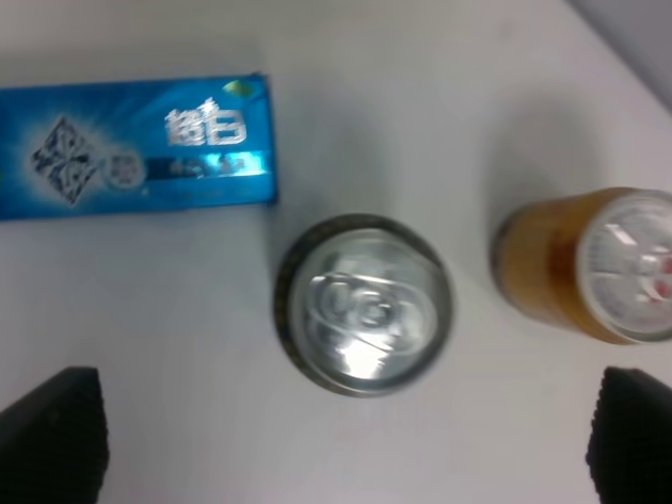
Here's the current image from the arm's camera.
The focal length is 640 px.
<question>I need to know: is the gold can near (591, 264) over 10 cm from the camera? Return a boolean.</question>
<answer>true</answer>
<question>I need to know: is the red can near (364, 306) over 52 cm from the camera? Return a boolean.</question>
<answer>false</answer>
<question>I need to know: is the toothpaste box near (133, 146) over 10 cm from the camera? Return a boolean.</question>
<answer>true</answer>
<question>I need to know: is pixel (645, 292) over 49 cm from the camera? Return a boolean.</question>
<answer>false</answer>
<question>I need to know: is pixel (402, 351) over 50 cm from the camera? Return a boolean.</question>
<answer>false</answer>
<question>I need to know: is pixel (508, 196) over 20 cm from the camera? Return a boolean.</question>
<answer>true</answer>
